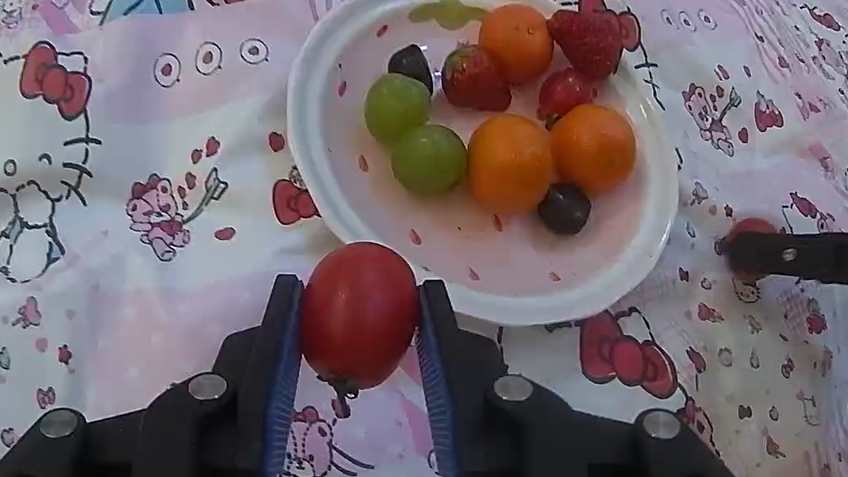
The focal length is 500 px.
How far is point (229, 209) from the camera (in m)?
0.21
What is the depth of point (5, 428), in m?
0.13
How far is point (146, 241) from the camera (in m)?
0.19
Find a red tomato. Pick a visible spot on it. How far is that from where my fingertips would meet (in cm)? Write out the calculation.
Where the fingertips would meet: pixel (356, 296), depth ≈ 13.1 cm
Red tomato: pixel (360, 306), depth ≈ 10.9 cm
Forward = object depth − fingertip depth = 10.9 − 13.1 = -2.2 cm
Right of the fingertips ≈ 0.1 cm
Down from the fingertips ≈ -0.3 cm
Straight-line distance = √(forward² + right² + down²) = √((-2.2)² + 0.1² + (-0.3)²) = 2.2 cm
